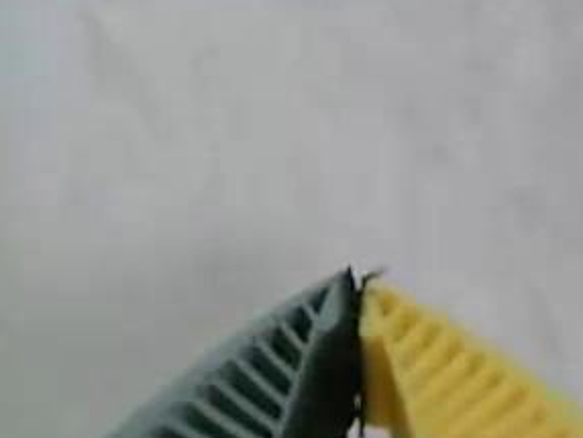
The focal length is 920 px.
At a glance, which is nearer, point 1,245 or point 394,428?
point 394,428

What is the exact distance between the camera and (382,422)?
0.389ft

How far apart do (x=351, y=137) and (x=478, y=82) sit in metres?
0.025

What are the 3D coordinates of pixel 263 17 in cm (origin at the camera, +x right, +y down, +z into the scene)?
(-0.5, -3.9, 17.6)

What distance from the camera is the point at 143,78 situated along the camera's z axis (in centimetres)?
17.8

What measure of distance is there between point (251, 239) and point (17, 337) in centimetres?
4.3

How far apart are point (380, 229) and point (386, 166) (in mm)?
12

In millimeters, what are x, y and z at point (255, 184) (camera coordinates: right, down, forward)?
(-6, -6, 168)

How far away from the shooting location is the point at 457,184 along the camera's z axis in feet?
0.529

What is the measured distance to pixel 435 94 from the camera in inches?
6.54

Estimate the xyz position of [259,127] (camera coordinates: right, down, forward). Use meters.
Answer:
(-0.006, -0.017, 0.171)

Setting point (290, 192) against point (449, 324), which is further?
point (290, 192)

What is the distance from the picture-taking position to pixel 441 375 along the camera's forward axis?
10.9 cm

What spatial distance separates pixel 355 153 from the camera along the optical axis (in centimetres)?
16.6

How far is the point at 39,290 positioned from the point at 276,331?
0.068 m

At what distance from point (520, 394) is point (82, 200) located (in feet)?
0.319

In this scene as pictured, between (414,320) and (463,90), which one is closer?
(414,320)

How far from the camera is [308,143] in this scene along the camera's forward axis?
16.8 centimetres

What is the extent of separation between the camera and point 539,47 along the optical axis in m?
0.165

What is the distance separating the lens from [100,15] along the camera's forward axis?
0.183m
